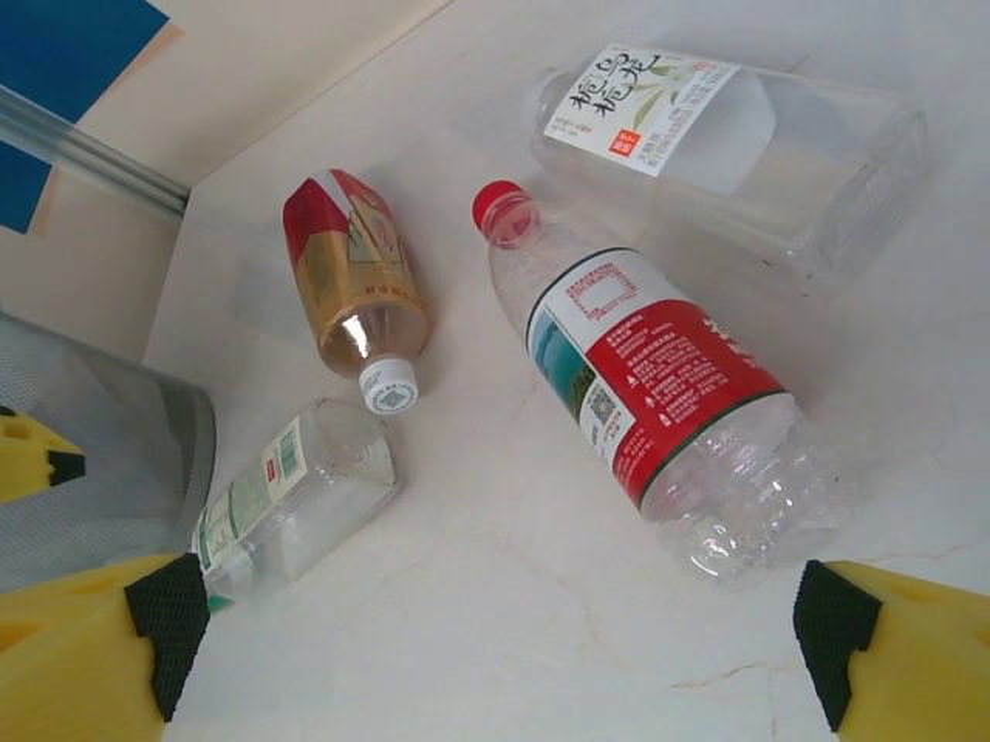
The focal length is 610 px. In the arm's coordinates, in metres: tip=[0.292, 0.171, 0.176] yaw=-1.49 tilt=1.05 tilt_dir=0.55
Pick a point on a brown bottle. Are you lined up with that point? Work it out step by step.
Brown bottle: at (356, 285)
Where the gripper would land if lowered vertically: (786, 621)
Gap right in the picture ≈ -0.184 m
Gap up in the picture ≈ 0.177 m
Picture right, in the arm's axes = (cos(yaw), sin(yaw)) = (cos(-1.49), sin(-1.49)) = (0.081, -0.997)
Picture up, in the arm's axes = (-sin(yaw), cos(yaw)) = (0.997, 0.081)
Move = gap right × picture right + gap up × picture up = -0.184 × (0.081, -0.997) + 0.177 × (0.997, 0.081) = (0.162, 0.198) m
New position = tip + move = (0.292, 0.171) + (0.162, 0.198) = (0.454, 0.369) m
Length of the move = √(0.162² + 0.198²) = 0.256 m
Lined up (within 0.02 m)? 0.256 ≥ 0.02, so no
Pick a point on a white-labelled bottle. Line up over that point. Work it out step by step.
White-labelled bottle: at (709, 447)
Where the gripper would land if lowered vertically: (786, 621)
Gap right in the picture ≈ 0.000 m
Gap up in the picture ≈ 0.048 m
Picture right, in the arm's axes = (cos(yaw), sin(yaw)) = (cos(-1.49), sin(-1.49)) = (0.081, -0.997)
Picture up, in the arm's axes = (-sin(yaw), cos(yaw)) = (0.997, 0.081)
Move = gap right × picture right + gap up × picture up = 0.000 × (0.081, -0.997) + 0.048 × (0.997, 0.081) = (0.048, 0.004) m
New position = tip + move = (0.292, 0.171) + (0.048, 0.004) = (0.340, 0.175) m
Length of the move = √(0.048² + 0.004²) = 0.048 m
Lined up already (within 0.02 m)? 0.048 ≥ 0.02, so no
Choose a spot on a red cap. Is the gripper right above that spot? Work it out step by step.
Red cap: at (497, 189)
Where the gripper would land if lowered vertically: (786, 621)
Gap right in the picture ≈ -0.094 m
Gap up in the picture ≈ 0.209 m
Picture right, in the arm's axes = (cos(yaw), sin(yaw)) = (cos(-1.49), sin(-1.49)) = (0.081, -0.997)
Picture up, in the arm's axes = (-sin(yaw), cos(yaw)) = (0.997, 0.081)
Move = gap right × picture right + gap up × picture up = -0.094 × (0.081, -0.997) + 0.209 × (0.997, 0.081) = (0.201, 0.111) m
New position = tip + move = (0.292, 0.171) + (0.201, 0.111) = (0.493, 0.282) m
Length of the move = √(0.201² + 0.111²) = 0.230 m
Lined up (within 0.02 m)? 0.230 ≥ 0.02, so no
